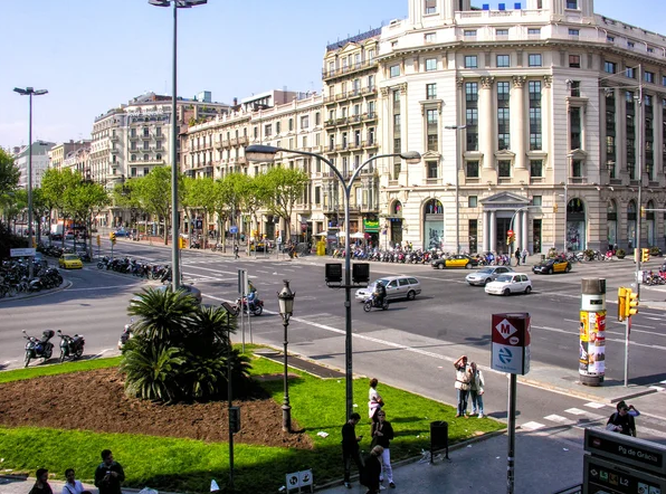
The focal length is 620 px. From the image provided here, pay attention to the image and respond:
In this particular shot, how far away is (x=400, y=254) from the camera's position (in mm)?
64013

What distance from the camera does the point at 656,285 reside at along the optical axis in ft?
147

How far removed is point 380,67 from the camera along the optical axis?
72.7m

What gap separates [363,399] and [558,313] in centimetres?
1881

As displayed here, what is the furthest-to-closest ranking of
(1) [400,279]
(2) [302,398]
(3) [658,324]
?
(1) [400,279] > (3) [658,324] > (2) [302,398]

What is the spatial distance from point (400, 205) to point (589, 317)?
5264 centimetres

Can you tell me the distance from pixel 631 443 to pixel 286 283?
341 inches

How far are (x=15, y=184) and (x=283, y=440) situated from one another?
172 ft

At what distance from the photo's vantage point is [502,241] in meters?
67.1

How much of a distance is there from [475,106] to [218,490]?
61845 mm

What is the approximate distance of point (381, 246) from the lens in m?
73.6

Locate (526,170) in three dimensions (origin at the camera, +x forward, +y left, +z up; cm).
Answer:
(6609, -2060, 813)

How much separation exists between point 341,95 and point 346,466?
71680 millimetres

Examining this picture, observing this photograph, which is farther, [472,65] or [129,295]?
[472,65]

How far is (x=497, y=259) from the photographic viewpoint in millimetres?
59342

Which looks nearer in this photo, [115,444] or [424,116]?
[115,444]

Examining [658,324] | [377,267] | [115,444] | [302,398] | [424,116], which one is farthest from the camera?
[424,116]

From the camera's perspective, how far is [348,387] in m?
13.2

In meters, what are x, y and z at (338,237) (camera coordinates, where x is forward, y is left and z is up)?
(74.44, -0.60, 1.14)

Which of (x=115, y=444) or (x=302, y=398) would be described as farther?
(x=302, y=398)

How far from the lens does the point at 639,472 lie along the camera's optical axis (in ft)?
26.4

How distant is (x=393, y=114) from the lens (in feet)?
235

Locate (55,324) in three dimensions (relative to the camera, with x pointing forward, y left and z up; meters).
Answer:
(28.59, 12.77, -3.57)
